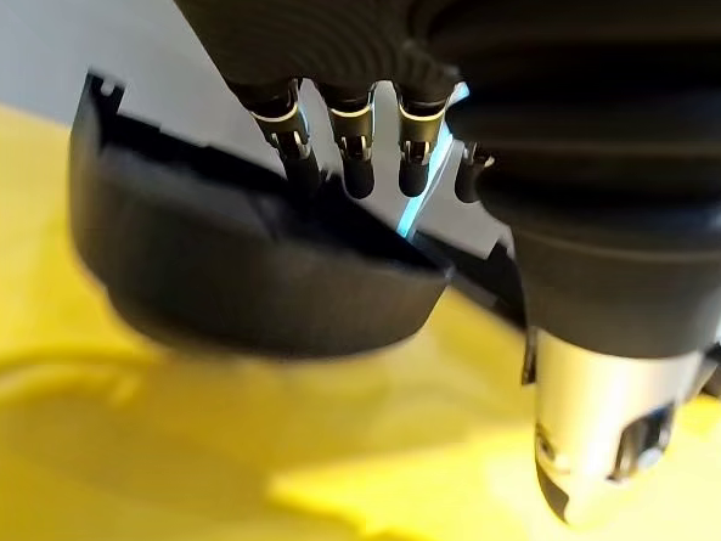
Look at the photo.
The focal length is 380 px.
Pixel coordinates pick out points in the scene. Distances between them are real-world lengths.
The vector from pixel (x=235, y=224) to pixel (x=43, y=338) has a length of 8 cm.
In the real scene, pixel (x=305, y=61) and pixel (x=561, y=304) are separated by 7 cm, point to point.
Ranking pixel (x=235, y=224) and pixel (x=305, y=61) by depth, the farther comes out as pixel (x=235, y=224).
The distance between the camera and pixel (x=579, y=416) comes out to 7 cm.
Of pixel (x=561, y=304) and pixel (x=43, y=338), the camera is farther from pixel (x=43, y=338).
